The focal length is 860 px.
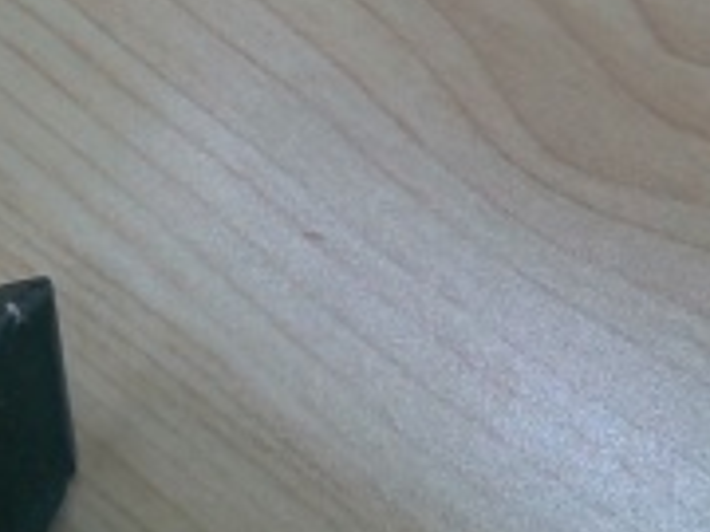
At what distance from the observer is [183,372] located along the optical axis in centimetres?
10.3

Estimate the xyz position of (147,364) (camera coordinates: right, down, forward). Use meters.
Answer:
(-0.024, 0.012, 0.103)

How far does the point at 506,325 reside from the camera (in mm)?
102

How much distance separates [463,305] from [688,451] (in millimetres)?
31

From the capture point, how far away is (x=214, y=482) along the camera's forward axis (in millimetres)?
97

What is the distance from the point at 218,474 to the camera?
97mm

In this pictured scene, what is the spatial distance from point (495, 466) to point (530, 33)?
6.2 centimetres

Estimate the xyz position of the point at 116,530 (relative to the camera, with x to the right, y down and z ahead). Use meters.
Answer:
(-0.026, 0.029, 0.095)

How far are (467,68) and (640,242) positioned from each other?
0.113 ft

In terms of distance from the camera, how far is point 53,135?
0.118 metres

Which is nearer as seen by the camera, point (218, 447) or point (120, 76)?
point (218, 447)

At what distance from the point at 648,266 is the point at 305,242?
1.69 inches

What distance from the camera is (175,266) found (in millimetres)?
109

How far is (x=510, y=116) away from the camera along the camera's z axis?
0.115m

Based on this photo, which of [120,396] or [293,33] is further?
[293,33]

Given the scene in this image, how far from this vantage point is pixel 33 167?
11.6 centimetres

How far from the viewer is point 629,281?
4.09 inches

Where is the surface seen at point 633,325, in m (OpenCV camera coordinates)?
(0.034, 0.007, 0.101)
